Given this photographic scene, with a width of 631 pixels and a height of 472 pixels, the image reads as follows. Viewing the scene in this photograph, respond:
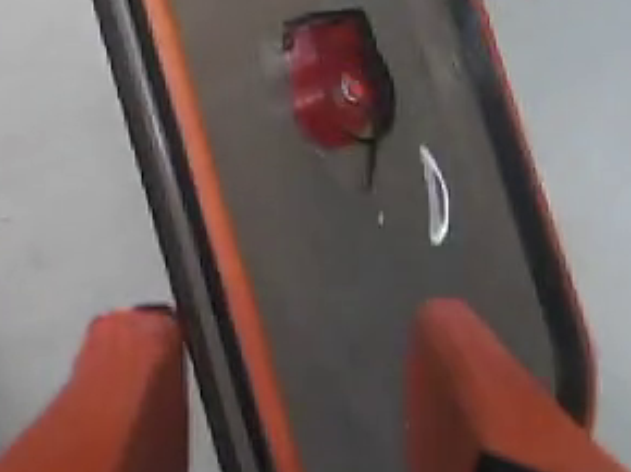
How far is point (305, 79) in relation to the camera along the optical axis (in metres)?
0.271

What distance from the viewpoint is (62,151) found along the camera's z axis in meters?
0.392

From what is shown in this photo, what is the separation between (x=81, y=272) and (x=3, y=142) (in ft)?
0.183

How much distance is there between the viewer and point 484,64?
333 mm

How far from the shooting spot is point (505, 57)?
1.875 ft

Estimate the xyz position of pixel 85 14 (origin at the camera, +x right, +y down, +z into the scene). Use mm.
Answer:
(-94, -91, 430)

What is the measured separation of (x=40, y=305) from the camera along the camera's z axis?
359 millimetres

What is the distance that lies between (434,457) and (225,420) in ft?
0.338

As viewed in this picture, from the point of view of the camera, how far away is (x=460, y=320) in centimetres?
11.3

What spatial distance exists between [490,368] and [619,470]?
18mm

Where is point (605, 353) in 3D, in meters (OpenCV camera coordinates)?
(0.130, 0.052, 0.498)

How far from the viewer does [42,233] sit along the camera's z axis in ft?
1.220

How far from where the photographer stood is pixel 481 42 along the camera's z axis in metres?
0.334

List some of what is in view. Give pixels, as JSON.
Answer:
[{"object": "lid", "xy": [246, 22]}]
